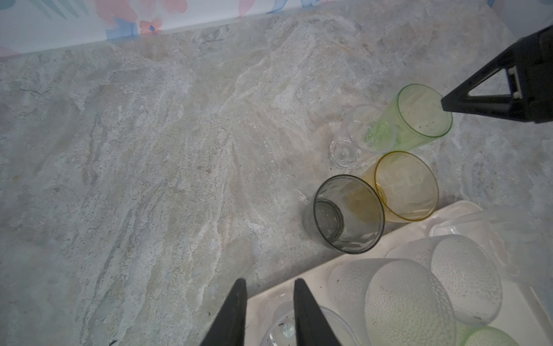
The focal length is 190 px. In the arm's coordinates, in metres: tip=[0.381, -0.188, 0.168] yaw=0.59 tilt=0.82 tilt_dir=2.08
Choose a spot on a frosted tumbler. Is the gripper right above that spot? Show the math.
Frosted tumbler: at (458, 261)
Where the gripper would land: (259, 266)
Gap right in the image ≈ 0.188 m
Gap up in the image ≈ 0.006 m
Image right, in the arm's axes = (cos(yaw), sin(yaw)) = (cos(0.59), sin(0.59)) = (0.831, 0.556)
Image up, in the arm's axes = (-sin(yaw), cos(yaw)) = (-0.556, 0.831)
Move = gap right × image right + gap up × image up = 0.188 × (0.831, 0.556) + 0.006 × (-0.556, 0.831) = (0.153, 0.110) m
Target = tip + move = (0.381, -0.188) + (0.153, 0.110) = (0.534, -0.078) m
Length of the move = √(0.153² + 0.110²) = 0.188 m
Lined up (within 0.02 m)? 0.188 ≥ 0.02, so no
